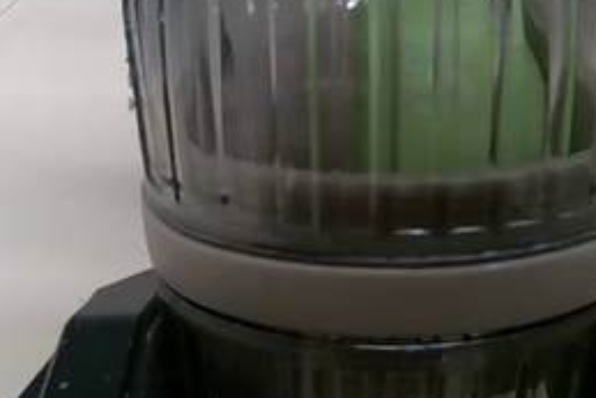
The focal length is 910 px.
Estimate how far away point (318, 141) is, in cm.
6.3
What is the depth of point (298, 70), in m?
0.062
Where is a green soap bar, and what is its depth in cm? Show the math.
Pixel: (445, 104)
Opposite edges: (357, 58), (532, 52)
Apparent span = √((532 − 357)² + (58 − 52)²) = 175 px
True span ≈ 1.2 cm
Depth = focal length × true span ÷ apparent span = 910 × 1.2 ÷ 175 = 6.2 cm
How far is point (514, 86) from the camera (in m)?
0.062
